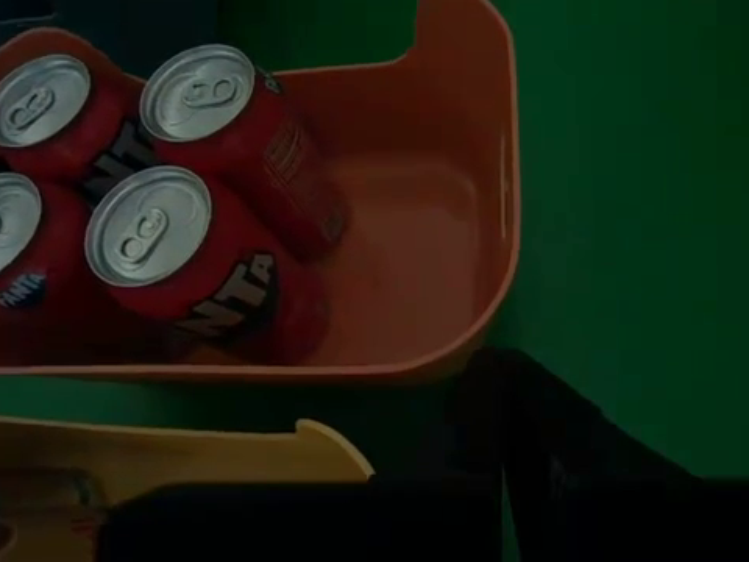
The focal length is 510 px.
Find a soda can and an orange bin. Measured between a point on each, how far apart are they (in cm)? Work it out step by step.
Soda can: pixel (58, 119), depth ≈ 22.1 cm
Orange bin: pixel (412, 117), depth ≈ 29.9 cm
Gap in the image plane ≈ 15.4 cm
Depth gap = 29.9 − 22.1 = 7.8 cm
Straight-line distance = √(gap in the image plane² + depth gap²) = √(15.4² + 7.8²) = 17.3 cm
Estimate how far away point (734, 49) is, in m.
0.340
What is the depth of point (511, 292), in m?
0.301
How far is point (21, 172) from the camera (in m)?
0.225
